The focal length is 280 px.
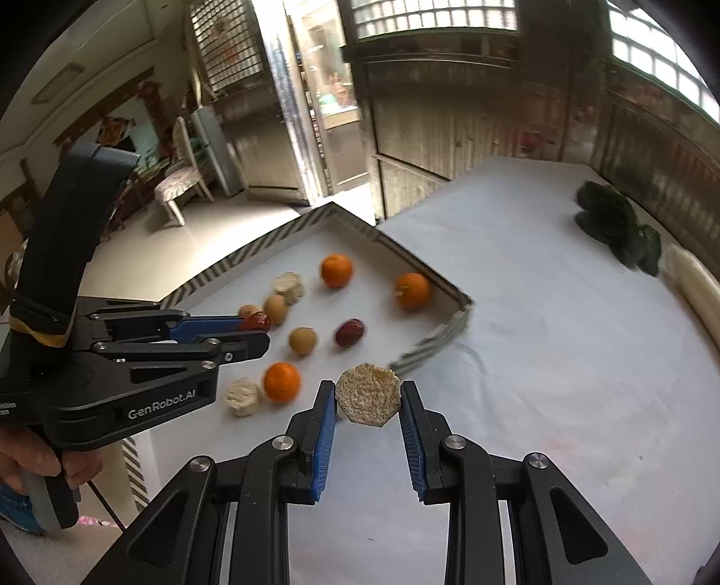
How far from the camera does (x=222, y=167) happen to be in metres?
2.08

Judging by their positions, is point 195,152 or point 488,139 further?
point 195,152

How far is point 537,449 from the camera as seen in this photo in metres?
0.16

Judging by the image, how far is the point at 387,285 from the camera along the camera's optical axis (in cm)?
27.1

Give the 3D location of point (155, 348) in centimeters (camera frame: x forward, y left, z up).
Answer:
(9.8, 9.1, -1.3)

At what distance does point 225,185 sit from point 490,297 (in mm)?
2767

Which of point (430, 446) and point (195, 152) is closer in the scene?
point (430, 446)

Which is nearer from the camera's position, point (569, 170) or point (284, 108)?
point (569, 170)

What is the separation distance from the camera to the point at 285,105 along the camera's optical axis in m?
1.29

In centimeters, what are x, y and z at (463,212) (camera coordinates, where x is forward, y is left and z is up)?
(33.6, -13.6, 14.3)

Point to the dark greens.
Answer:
(618, 227)

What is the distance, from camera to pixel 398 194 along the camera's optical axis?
1.09 m

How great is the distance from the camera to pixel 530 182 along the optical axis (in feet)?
1.23

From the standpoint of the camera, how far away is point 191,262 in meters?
1.78

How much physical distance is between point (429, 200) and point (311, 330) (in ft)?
0.87

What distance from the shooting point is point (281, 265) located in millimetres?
316

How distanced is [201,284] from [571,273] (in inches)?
17.07

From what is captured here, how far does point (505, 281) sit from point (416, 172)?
2.663 ft
